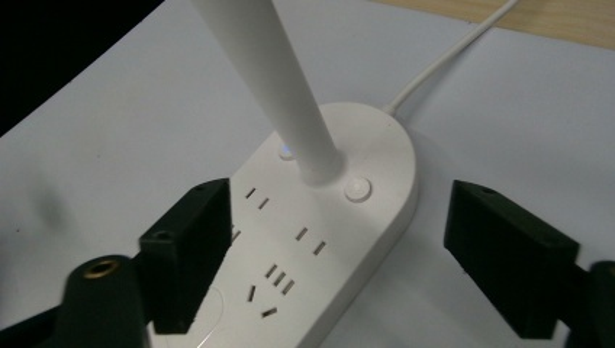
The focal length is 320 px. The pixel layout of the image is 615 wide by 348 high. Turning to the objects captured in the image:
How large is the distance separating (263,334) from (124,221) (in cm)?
17.4

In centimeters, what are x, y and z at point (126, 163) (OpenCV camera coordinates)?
(-16.8, -1.0, 29.2)

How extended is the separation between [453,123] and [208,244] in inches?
7.02

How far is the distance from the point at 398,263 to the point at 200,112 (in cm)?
21.9

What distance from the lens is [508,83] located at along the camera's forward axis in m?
0.204

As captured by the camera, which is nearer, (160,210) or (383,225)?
(383,225)

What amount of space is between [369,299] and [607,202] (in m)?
0.126

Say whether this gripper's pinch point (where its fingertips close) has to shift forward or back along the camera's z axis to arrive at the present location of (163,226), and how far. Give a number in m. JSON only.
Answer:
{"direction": "back", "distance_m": 0.043}

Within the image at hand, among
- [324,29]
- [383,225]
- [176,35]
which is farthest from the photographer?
[176,35]

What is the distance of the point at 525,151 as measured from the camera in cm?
17.9

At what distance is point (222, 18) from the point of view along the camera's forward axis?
9.4 centimetres

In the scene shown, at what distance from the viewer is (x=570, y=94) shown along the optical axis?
0.612 feet

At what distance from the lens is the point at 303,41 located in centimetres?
29.5

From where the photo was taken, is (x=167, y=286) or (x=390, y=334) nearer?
(x=167, y=286)

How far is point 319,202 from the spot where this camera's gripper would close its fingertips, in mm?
59

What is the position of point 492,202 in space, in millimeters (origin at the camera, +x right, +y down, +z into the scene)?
(49, 8, 83)

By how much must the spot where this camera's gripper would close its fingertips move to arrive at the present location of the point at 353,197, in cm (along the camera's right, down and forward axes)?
(1.5, 0.6, 5.1)

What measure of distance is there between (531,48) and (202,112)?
263 mm

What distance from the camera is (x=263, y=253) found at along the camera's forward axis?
0.547ft

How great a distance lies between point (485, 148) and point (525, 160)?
0.021m

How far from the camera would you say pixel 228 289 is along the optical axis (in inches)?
6.41

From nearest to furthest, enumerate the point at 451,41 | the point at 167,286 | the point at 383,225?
the point at 167,286
the point at 383,225
the point at 451,41

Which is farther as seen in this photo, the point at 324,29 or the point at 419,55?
the point at 324,29

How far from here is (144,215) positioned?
252 millimetres

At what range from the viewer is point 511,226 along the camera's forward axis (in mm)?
73

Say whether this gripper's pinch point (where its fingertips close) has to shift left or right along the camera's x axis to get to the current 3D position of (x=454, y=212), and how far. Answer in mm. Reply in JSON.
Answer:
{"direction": "right", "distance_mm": 37}

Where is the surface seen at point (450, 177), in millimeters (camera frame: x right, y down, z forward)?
(85, 2, 186)
